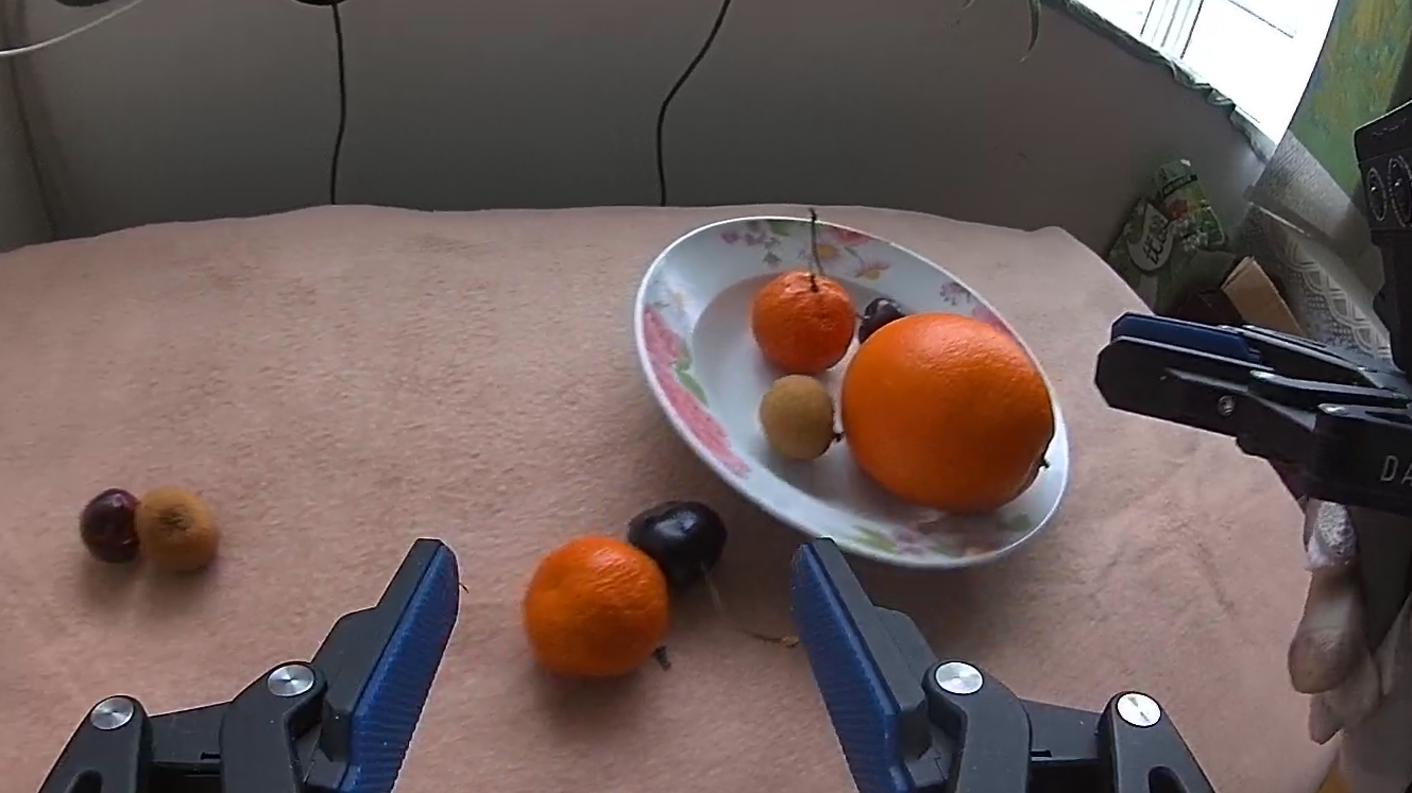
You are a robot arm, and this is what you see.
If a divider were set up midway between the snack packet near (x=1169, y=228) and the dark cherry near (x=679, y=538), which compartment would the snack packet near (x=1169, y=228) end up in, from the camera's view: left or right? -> right
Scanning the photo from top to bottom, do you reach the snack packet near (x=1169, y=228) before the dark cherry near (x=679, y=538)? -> yes
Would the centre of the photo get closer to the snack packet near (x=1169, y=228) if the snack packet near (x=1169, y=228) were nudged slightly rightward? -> no
